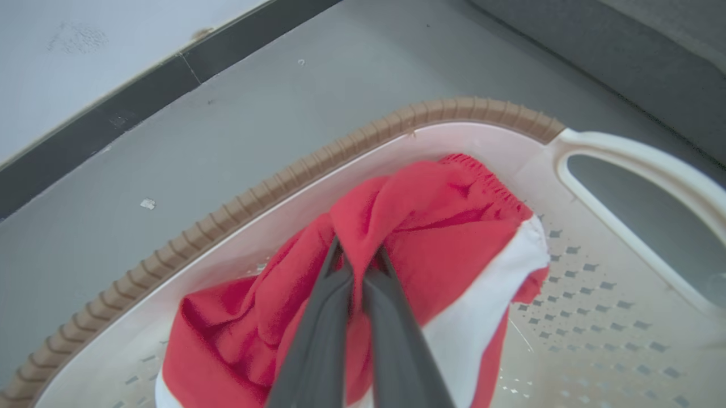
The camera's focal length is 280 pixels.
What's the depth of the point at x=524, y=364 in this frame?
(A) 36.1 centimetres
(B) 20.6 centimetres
B
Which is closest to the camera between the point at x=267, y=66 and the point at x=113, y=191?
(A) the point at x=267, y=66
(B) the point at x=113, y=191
B
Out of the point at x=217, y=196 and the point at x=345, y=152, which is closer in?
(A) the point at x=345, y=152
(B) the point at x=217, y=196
A
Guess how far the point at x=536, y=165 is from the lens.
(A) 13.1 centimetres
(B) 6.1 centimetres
A
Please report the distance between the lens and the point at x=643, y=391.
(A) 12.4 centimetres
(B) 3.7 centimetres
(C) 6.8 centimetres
A
